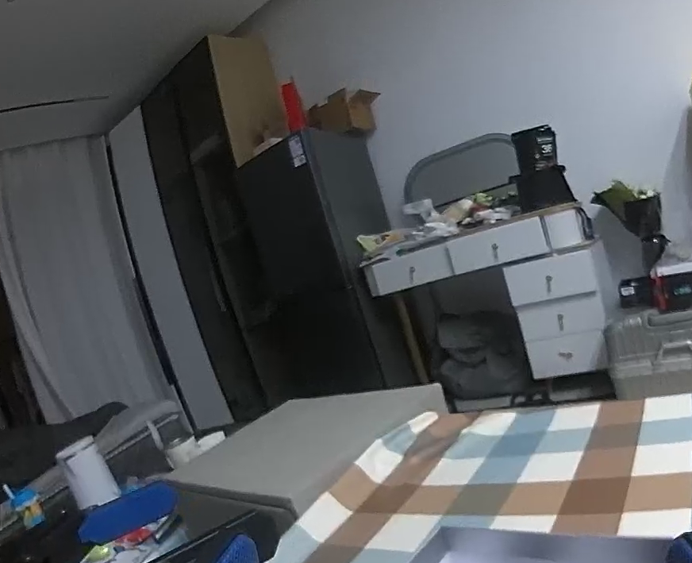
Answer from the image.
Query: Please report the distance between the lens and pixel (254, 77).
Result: 2.75 m
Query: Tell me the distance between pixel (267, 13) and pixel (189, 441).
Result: 2.75 m
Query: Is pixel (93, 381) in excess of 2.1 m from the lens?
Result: yes
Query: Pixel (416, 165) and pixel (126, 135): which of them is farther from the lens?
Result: pixel (126, 135)
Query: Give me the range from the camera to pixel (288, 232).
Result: 2.33 m
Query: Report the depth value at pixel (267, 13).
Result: 2.83 m
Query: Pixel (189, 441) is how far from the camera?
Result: 1.08 m
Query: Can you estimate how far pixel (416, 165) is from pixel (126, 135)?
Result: 2.12 m
